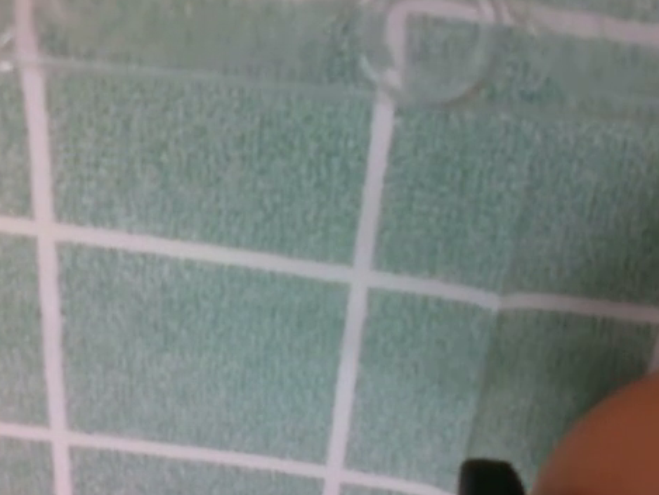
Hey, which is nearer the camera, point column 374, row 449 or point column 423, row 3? Checking point column 374, row 449 against point column 423, row 3, the one with less depth is point column 423, row 3.
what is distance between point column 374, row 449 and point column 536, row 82 Point column 374, row 449 and point column 536, row 82 sit about 0.067 m from each other.
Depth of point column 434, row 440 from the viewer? The estimated depth of point column 434, row 440 from the camera is 0.143 m.
